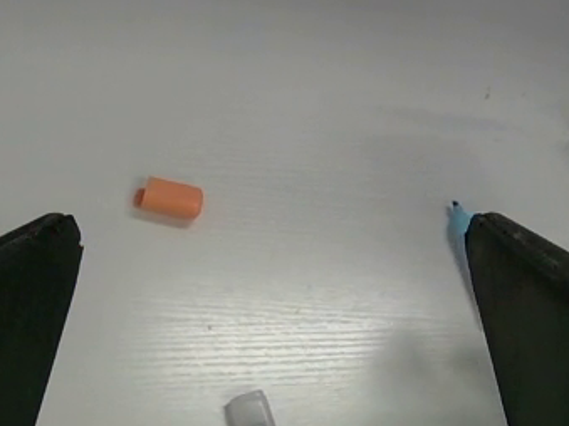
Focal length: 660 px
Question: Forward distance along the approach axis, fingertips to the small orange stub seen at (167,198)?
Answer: approx. 173 mm

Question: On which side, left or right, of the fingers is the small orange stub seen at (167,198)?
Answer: left

